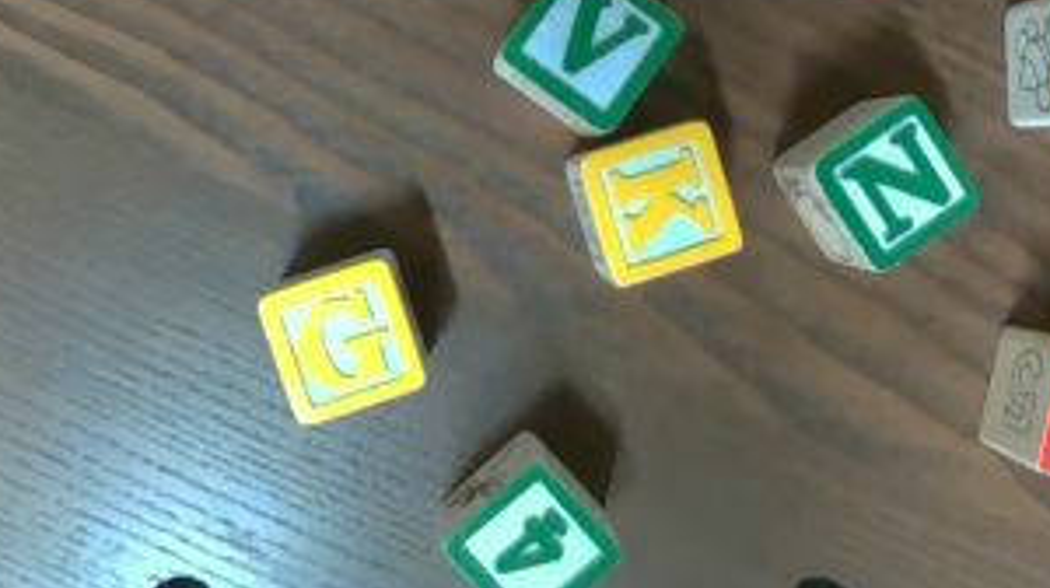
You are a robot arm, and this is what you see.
Hauling the green-framed cube @ (593, 43) over to the yellow-topped cube @ (334, 316), which side of the green-framed cube @ (593, 43) is the leading side, right or left?
Answer:
left
To tow the green-framed cube @ (593, 43) farther from the yellow-topped cube @ (334, 316), which way should the robot drag it, right or left?
Answer:
right
